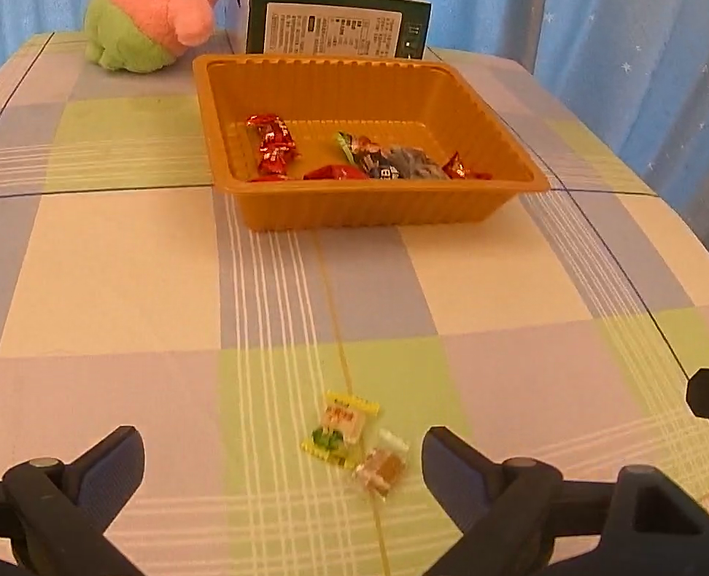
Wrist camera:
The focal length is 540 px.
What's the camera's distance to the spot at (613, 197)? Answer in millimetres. 562 millimetres or so.
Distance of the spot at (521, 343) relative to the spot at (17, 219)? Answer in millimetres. 394 millimetres
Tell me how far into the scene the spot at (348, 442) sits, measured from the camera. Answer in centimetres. It's 28.3 centimetres away.
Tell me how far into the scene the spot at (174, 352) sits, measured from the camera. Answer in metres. 0.315 metres from the camera.
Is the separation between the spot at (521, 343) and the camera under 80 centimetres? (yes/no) Yes.
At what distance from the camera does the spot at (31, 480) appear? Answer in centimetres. Close to 8.0 centimetres.
